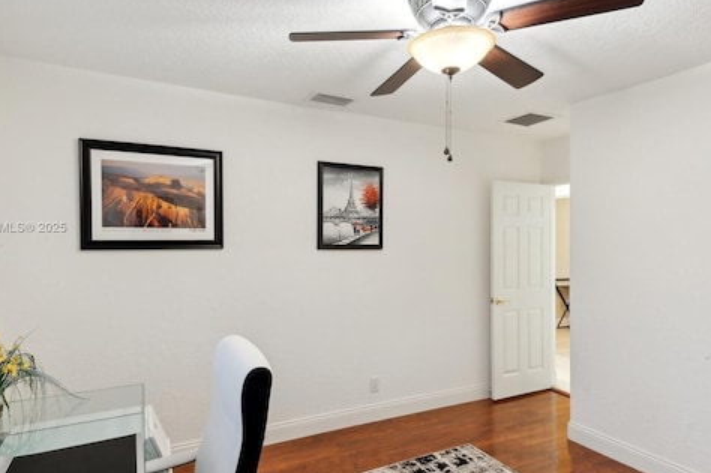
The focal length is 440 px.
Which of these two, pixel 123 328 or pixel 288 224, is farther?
pixel 288 224

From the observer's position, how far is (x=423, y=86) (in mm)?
2852

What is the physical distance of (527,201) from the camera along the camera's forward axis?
164 inches

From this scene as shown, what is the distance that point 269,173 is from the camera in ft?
10.3

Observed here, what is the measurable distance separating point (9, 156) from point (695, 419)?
412 cm

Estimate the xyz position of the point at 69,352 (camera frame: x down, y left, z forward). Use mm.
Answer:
(666, 1653, 2559)

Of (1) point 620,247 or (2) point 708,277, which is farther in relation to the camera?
(1) point 620,247

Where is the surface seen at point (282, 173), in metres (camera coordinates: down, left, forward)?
(-0.46, 0.53, 3.19)

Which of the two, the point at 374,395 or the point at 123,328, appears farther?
the point at 374,395

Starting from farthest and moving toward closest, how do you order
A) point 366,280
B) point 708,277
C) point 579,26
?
point 366,280, point 708,277, point 579,26

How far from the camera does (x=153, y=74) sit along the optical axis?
2628 millimetres

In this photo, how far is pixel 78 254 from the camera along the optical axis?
258 centimetres

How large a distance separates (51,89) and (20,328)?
1352 mm

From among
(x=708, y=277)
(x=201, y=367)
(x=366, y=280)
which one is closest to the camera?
(x=708, y=277)

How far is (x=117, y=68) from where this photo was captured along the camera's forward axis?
2539mm

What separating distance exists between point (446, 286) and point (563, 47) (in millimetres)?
2168

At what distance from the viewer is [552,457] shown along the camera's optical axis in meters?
2.96

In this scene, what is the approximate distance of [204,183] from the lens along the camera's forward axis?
2.89 metres

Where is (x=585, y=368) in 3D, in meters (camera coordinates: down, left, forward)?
(0.93, -1.63, 3.15)

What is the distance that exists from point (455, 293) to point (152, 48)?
9.68 ft

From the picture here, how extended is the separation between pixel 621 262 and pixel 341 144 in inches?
83.7

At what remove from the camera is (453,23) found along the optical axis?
5.46 ft

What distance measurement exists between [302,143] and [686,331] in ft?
8.93
